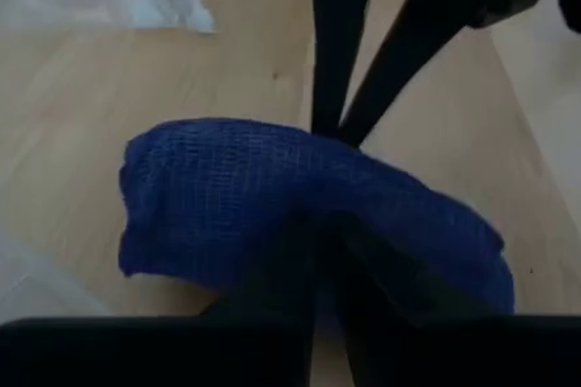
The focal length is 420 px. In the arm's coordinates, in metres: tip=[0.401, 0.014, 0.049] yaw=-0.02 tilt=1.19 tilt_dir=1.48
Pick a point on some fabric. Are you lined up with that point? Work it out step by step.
Fabric: at (220, 174)
Spot straight below the gripper: (324, 230)
Gap right in the image ≈ -0.028 m
Gap up in the image ≈ 0.003 m
Image right, in the arm's axes = (cos(yaw), sin(yaw)) = (cos(-0.02), sin(-0.02)) = (1.000, -0.020)
Image up, in the arm's axes = (-sin(yaw), cos(yaw)) = (0.020, 1.000)
Move = gap right × image right + gap up × image up = -0.028 × (1.000, -0.020) + 0.003 × (0.020, 1.000) = (-0.028, 0.004) m
Target = tip + move = (0.401, 0.014) + (-0.028, 0.004) = (0.373, 0.018) m
Length of the move = √((-0.028)² + 0.004²) = 0.028 m
Lined up (within 0.02 m)? 0.028 ≥ 0.02, so no
